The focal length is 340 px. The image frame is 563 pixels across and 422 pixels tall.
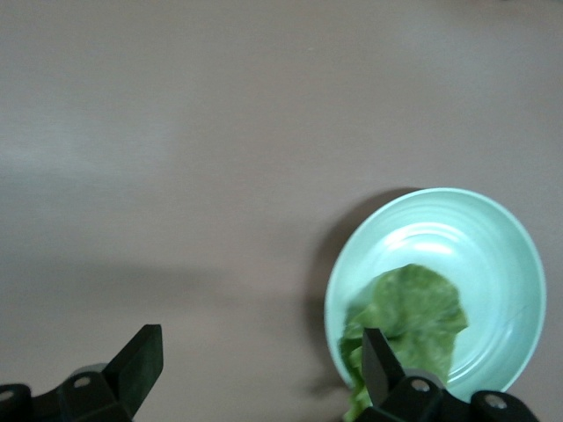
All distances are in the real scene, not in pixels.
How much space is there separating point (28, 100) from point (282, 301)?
251 millimetres

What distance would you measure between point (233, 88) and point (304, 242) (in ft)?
0.458

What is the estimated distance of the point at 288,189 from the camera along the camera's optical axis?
0.286m

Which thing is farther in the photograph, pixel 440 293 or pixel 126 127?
pixel 440 293

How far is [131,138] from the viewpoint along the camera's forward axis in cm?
26.5

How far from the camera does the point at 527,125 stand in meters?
0.319

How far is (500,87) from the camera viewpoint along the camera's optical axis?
313 millimetres

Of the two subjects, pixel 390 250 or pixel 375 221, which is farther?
pixel 390 250

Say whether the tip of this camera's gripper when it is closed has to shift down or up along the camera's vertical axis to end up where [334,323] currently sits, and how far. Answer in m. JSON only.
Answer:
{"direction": "down", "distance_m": 0.025}

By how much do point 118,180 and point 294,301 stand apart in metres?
0.172

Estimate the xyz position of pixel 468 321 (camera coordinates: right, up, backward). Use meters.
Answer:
(0.168, -0.097, -0.308)

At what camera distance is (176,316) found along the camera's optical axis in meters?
0.274

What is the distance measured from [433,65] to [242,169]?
0.195 m

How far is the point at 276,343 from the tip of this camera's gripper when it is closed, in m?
0.132

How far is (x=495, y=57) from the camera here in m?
0.312

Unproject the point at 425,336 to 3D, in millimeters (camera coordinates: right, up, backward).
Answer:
(123, -106, -295)

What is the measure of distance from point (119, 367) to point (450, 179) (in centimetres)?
29.6

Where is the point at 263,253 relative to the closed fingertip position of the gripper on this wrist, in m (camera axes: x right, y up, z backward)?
(-0.007, 0.030, -0.120)

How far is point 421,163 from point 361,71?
0.097 meters

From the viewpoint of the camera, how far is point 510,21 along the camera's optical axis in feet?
1.027

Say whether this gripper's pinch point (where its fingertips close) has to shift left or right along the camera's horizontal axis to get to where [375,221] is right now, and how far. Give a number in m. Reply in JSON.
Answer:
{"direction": "right", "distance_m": 0.083}

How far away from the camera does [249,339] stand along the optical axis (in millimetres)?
284

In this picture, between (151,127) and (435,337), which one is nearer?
(151,127)

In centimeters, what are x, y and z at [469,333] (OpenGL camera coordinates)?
(16.9, -10.8, -30.9)

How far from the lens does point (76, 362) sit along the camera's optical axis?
26.4 cm
